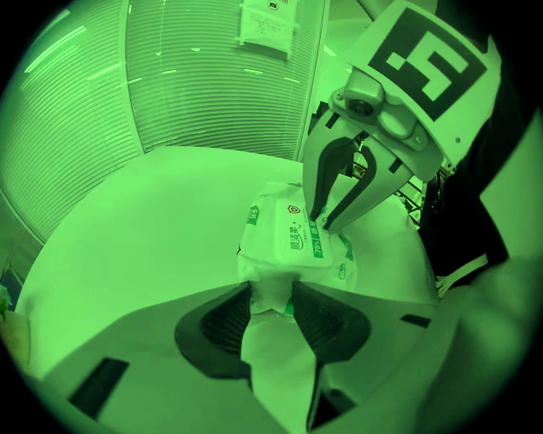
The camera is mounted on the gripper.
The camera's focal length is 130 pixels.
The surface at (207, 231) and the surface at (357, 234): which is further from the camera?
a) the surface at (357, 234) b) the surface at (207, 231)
a)
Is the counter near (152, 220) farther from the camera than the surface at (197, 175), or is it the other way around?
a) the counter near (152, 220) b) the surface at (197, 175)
b)
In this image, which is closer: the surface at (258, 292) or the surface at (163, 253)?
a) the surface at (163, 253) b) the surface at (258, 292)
b)
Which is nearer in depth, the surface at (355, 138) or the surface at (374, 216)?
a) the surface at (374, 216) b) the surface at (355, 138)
b)
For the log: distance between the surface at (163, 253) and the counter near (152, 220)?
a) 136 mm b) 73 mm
b)
